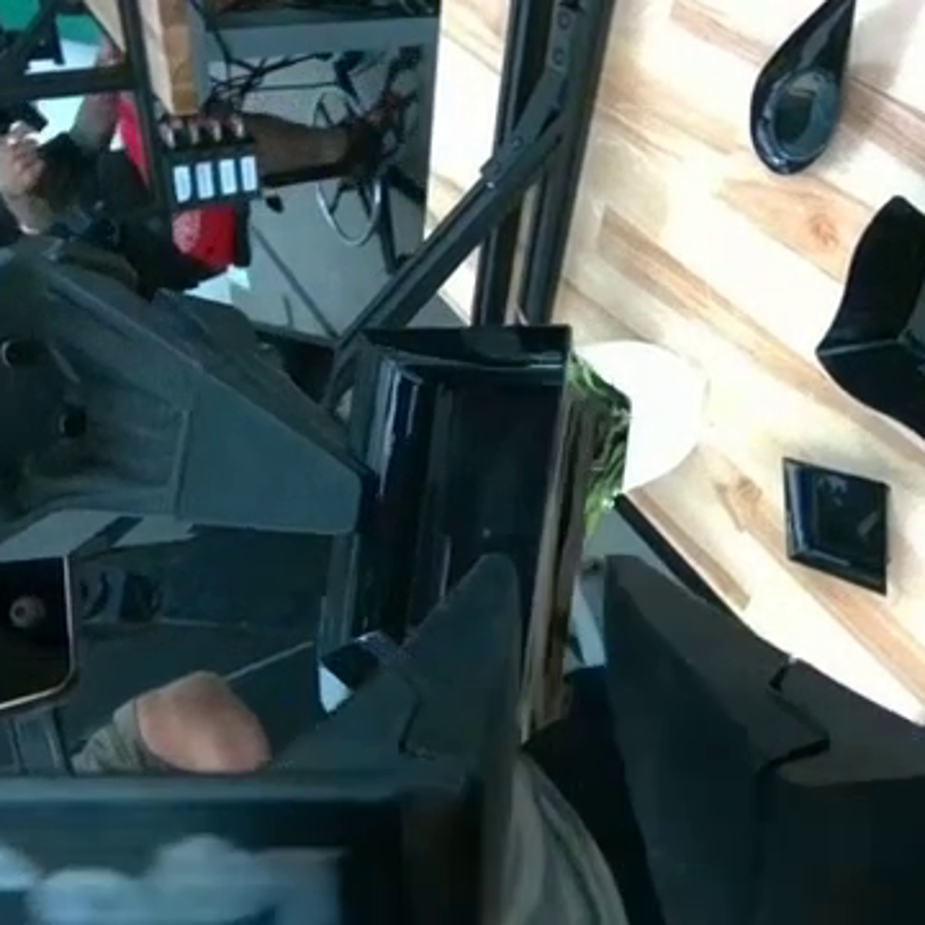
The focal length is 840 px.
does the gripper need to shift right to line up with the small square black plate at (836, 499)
yes

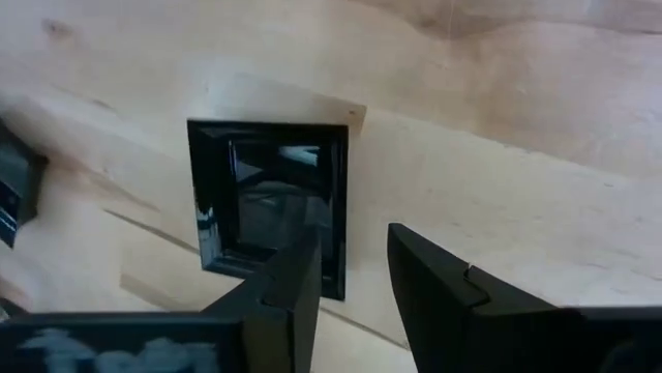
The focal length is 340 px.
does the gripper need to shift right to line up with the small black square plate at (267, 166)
no

